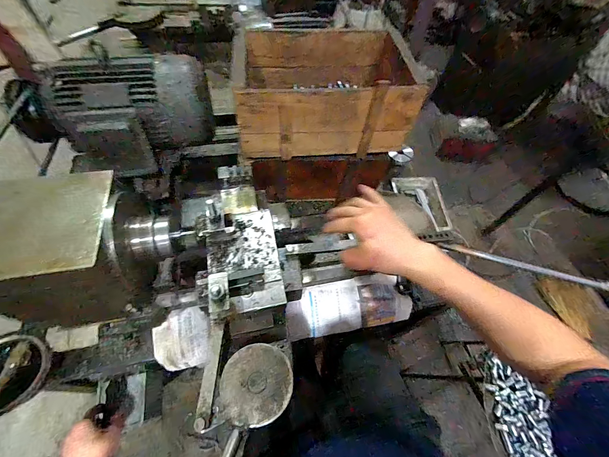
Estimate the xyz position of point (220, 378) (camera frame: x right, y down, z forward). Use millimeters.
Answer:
(-118, 210, 391)

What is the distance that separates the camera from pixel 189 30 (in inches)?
41.68

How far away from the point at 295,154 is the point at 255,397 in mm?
453

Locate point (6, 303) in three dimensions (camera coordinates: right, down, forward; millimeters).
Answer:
(-505, 127, 471)

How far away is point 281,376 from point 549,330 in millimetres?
333

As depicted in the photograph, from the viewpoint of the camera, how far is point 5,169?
542mm

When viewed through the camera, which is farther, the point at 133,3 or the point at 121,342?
the point at 133,3

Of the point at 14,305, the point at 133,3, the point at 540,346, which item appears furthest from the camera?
the point at 133,3

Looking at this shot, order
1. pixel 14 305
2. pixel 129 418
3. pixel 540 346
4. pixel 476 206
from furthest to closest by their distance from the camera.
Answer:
pixel 476 206 → pixel 129 418 → pixel 14 305 → pixel 540 346

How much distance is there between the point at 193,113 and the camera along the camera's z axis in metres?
0.612

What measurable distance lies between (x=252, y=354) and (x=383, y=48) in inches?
27.18

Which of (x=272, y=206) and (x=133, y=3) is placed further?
(x=133, y=3)

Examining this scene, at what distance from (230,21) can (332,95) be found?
798 millimetres

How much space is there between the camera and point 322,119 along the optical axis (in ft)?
1.773

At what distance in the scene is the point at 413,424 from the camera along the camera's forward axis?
50.2 cm

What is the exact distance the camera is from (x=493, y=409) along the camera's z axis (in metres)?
0.591

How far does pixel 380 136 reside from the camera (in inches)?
23.12

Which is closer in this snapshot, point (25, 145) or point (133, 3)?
point (25, 145)

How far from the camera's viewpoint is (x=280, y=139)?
1.873 ft

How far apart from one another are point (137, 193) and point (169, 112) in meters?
0.193

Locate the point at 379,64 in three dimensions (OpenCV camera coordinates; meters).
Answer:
(0.182, -0.396, 0.674)

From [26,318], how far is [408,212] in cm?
75.8

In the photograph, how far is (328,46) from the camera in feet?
2.113
